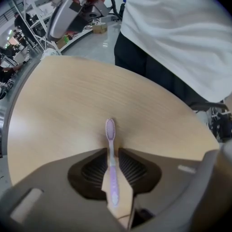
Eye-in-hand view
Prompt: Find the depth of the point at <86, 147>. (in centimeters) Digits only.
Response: 11.2

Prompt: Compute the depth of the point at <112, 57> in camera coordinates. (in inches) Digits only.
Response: 43.8

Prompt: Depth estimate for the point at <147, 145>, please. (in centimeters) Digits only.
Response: 12.2

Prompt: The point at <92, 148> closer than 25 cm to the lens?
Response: Yes

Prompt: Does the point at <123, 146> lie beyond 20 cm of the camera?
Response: No

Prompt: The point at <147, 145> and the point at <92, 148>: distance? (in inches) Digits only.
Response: 4.1

